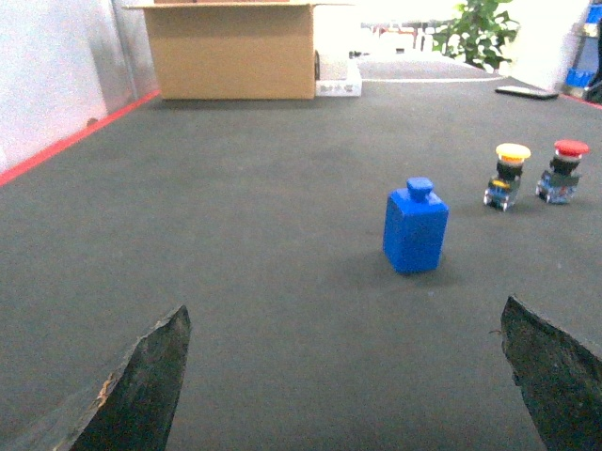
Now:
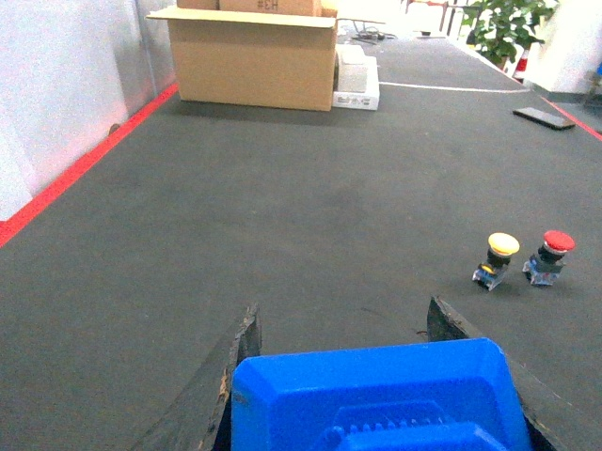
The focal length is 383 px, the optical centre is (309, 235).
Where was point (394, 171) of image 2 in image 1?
[385, 134]
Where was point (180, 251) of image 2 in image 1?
[160, 201]
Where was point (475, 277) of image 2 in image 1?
[486, 200]
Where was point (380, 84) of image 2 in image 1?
[361, 79]
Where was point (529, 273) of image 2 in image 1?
[543, 194]
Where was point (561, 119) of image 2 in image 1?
[544, 92]
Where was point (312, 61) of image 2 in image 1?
[292, 47]
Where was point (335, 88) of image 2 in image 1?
[317, 77]
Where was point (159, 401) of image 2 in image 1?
[133, 324]
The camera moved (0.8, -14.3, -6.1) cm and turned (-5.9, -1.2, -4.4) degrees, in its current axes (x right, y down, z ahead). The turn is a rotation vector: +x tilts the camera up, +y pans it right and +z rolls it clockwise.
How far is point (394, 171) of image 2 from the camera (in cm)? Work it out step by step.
In image 1: (385, 134)
Lens distortion: small
Corrected for the turn = (385, 134) rotated by (5.9, 1.2, 4.4) degrees = (405, 97)
Shift in y = 97 - 171 = -74 px
Pixels from centre = 97 - 235 = -138 px
Depth = (focal length * move down - pixels from centre * move ahead) / shift = (383 * (-14.3) - (-138) * (-6.1)) / (-74) = (-5476.9 - 841.8) / (-74) = -6318.7 / (-74) = 85.4 cm
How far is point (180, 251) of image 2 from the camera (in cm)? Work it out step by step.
In image 1: (160, 201)
Lens distortion: small
Corrected for the turn = (160, 201) rotated by (5.9, 1.2, 4.4) degrees = (171, 150)
Shift in y = 150 - 251 = -101 px
Pixels from centre = 150 - 235 = -85 px
Depth = (focal length * move down - pixels from centre * move ahead) / shift = (383 * (-14.3) - (-85) * (-6.1)) / (-101) = (-5476.9 - 518.5) / (-101) = -5995.4 / (-101) = 59.4 cm
